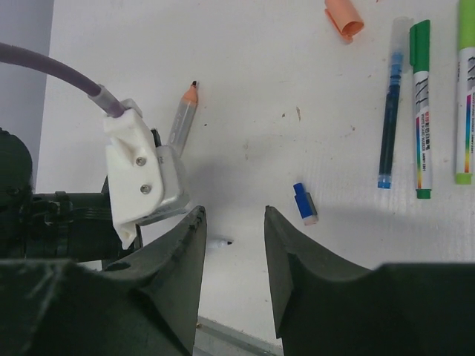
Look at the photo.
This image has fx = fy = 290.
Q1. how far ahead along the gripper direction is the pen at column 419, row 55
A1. 13.6 centimeters.

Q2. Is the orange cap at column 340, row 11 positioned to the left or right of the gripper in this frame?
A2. Right.

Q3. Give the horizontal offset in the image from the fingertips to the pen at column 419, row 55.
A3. Right: 14.3 centimeters.

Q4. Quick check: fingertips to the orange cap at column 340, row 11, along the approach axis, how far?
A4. 19.4 centimeters.

